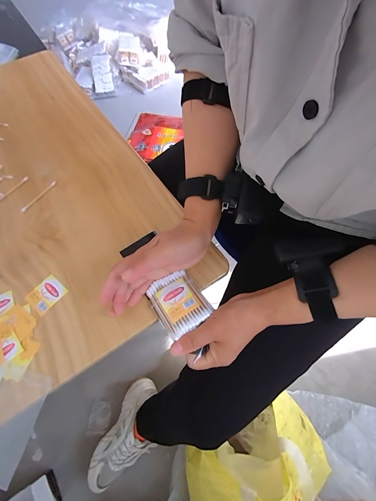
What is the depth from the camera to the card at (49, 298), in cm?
31.1
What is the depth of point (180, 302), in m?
0.279
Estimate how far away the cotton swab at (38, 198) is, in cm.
39.0
